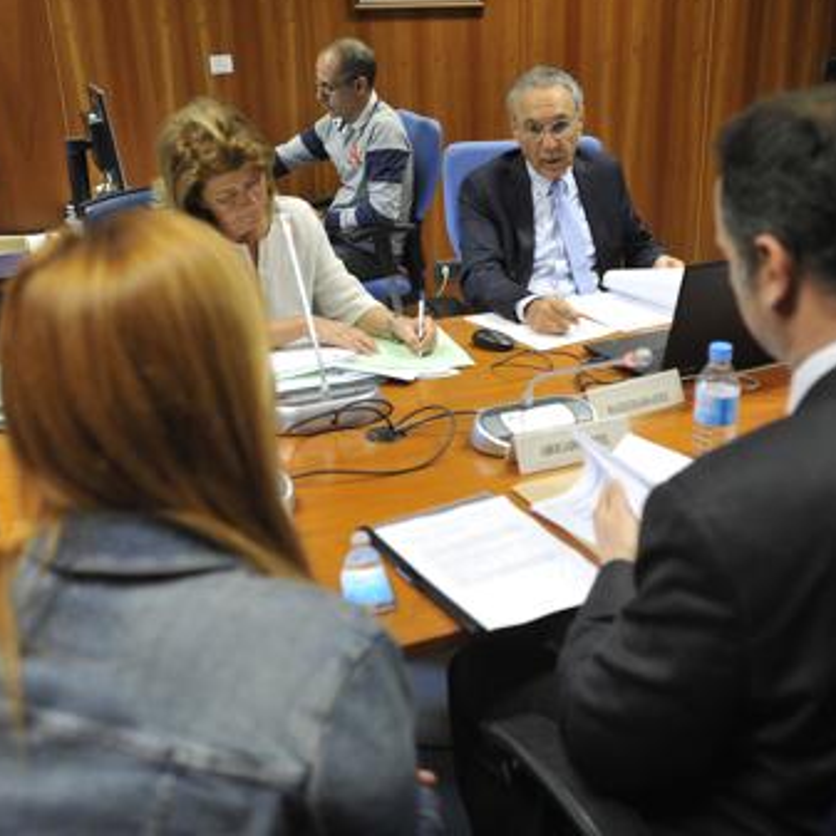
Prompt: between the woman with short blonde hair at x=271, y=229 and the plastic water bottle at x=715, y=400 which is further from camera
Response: the woman with short blonde hair

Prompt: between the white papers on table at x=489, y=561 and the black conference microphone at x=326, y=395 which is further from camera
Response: the black conference microphone

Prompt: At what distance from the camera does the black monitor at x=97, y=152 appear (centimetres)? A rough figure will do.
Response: about 334 cm

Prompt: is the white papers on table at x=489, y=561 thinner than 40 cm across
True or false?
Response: true

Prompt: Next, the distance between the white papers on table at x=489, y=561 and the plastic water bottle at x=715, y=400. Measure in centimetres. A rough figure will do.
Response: about 54 cm

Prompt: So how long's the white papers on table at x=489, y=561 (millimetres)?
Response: about 309 mm

